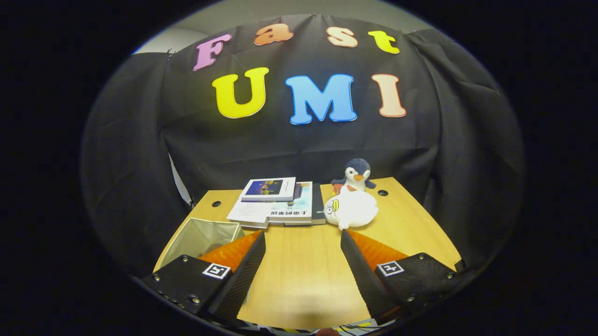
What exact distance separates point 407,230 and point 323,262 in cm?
32.8

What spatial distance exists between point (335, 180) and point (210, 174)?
79.6 centimetres

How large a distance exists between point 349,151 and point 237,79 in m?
0.776

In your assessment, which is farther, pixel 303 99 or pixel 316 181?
pixel 316 181

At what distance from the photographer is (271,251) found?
0.448 meters

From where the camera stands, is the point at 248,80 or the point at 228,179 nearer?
the point at 248,80

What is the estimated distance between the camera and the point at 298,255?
425 mm

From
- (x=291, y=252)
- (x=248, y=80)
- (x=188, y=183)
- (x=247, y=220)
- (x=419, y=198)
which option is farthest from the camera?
(x=188, y=183)

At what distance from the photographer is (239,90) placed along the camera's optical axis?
662 millimetres

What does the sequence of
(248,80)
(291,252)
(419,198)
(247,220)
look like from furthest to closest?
(419,198), (248,80), (247,220), (291,252)

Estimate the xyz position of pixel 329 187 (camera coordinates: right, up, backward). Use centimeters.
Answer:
(13.5, -8.2, -77.8)

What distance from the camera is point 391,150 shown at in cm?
75.0

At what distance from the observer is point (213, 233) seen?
0.383m

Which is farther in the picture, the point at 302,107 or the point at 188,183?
the point at 188,183

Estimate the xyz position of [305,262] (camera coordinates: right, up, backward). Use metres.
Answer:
(0.007, -0.312, -0.398)

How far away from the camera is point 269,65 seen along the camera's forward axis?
0.593 meters

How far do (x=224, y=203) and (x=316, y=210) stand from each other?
1.690 feet

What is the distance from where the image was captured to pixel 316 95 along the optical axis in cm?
67.1

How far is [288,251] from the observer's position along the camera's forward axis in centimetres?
44.5

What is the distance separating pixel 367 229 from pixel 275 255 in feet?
1.108

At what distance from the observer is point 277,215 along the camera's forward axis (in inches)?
20.62

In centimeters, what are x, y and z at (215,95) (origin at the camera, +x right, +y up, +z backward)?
(-50.2, 51.6, -66.0)

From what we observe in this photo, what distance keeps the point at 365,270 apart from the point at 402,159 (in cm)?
88.1
